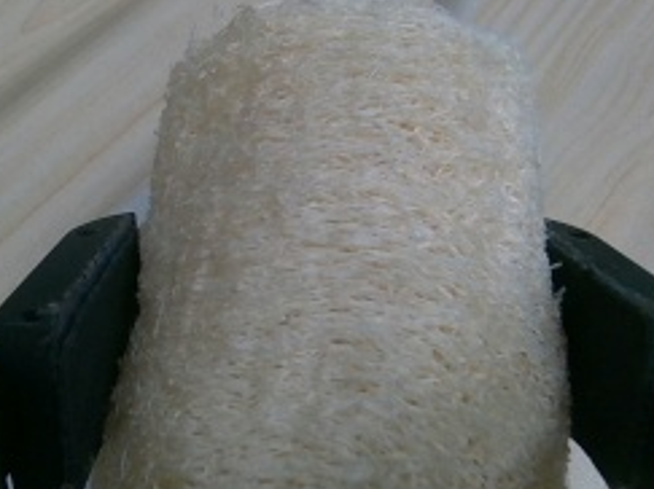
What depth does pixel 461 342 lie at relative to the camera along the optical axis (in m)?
0.064

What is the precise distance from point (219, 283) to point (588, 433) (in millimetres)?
52

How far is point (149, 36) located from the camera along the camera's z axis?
166 mm

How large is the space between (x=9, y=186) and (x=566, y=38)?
0.165 metres

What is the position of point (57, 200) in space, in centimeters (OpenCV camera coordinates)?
(-6.8, -1.1, 14.1)

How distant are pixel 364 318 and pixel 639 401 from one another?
0.035m

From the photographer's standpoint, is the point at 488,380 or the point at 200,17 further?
the point at 200,17

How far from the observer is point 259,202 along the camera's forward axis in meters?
0.068

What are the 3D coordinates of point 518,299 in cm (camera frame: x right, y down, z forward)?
(2.2, 0.6, 7.0)

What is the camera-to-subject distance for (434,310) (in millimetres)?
64

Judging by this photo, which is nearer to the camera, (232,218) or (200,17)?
(232,218)

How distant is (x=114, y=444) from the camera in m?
0.067

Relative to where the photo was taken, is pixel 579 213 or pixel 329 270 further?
pixel 579 213

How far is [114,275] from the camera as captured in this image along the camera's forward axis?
0.075m

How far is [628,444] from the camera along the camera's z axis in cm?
7.4

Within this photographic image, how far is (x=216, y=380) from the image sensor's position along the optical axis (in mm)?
60

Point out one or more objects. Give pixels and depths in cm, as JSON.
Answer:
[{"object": "loofah sponge", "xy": [348, 286], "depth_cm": 6.3}]

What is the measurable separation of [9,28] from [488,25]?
14.5 centimetres
